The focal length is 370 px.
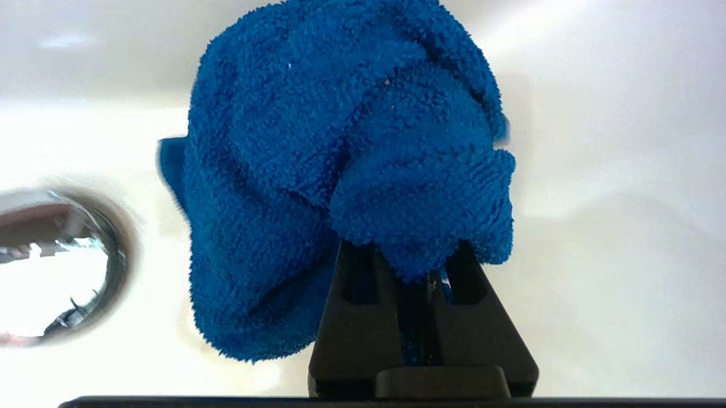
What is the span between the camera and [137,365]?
18.9 cm

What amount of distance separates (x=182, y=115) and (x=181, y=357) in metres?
0.13

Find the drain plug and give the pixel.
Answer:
[51,266]

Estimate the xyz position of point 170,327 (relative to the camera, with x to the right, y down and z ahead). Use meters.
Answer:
(-0.101, 0.062, 0.191)

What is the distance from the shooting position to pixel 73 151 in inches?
7.51

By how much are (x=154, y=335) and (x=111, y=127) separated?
0.11 metres

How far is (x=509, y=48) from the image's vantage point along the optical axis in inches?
6.92

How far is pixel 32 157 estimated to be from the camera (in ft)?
0.62

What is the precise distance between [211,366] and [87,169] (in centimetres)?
12.2

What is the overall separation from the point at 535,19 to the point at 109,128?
0.720 ft

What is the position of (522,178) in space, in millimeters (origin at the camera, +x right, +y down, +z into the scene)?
(78, -15, 181)

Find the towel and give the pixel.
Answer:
[340,170]

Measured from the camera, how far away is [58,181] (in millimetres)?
190

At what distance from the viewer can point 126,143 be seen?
19.3cm

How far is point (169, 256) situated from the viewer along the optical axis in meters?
0.19

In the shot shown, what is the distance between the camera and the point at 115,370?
188 mm
